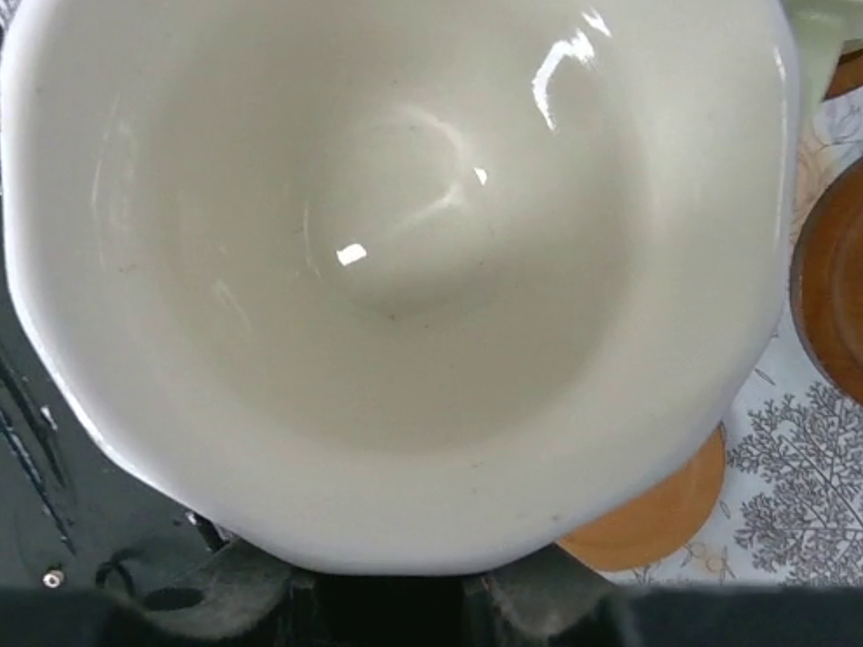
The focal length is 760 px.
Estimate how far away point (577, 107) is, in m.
0.086
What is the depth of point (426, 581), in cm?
9.4
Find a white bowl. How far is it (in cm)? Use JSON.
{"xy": [403, 234], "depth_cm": 9.6}
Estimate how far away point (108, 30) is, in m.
0.075
